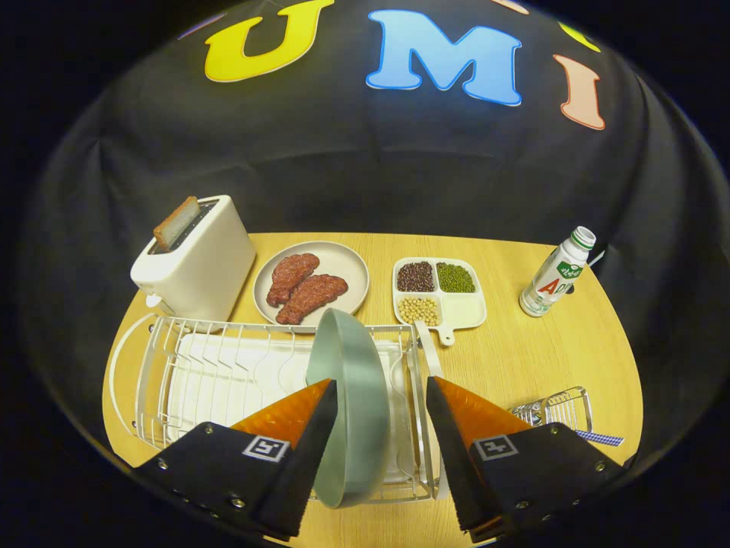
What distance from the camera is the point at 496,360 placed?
320 mm

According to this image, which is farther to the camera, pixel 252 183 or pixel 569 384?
pixel 252 183

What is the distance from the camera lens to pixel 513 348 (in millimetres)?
331

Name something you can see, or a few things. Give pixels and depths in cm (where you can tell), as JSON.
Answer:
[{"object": "small bottle", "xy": [557, 272], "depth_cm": 29.7}, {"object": "white toaster", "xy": [198, 262], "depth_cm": 30.6}, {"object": "white wire dish rack", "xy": [220, 374]}, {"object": "grey-green plate", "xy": [350, 380]}, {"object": "beige plate", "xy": [350, 262], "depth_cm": 46.8}, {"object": "blue-and-white checked handle", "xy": [601, 438]}]

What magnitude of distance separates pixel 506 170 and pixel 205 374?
30.59 inches

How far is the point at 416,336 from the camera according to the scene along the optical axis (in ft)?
0.89

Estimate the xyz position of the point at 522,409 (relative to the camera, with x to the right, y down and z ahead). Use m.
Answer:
(0.193, 0.193, 0.220)

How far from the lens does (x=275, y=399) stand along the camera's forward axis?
0.28m

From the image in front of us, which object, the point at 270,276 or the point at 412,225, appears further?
the point at 412,225

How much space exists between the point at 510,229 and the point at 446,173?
0.28 metres

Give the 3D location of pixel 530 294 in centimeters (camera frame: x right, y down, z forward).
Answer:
(28.4, 3.9, 36.1)

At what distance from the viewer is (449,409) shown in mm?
95

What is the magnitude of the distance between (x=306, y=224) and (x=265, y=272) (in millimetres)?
236

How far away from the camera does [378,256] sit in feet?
1.63

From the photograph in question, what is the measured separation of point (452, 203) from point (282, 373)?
0.56 m

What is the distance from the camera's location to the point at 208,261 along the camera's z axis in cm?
33.2

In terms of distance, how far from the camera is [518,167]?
0.47 meters

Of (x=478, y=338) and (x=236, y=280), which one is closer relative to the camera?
(x=478, y=338)
